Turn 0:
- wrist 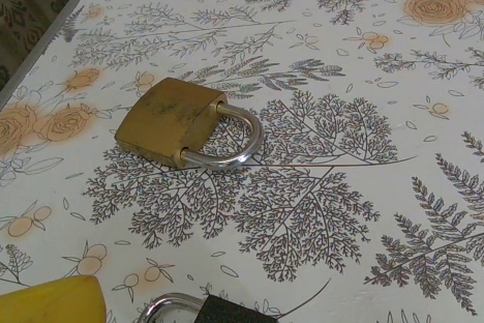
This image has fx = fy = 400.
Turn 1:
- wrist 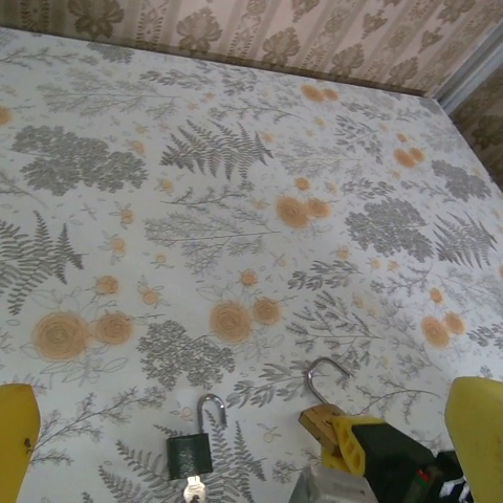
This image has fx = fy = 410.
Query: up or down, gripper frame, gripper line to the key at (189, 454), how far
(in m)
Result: 0.192 down
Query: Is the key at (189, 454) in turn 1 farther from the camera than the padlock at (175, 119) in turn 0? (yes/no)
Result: yes
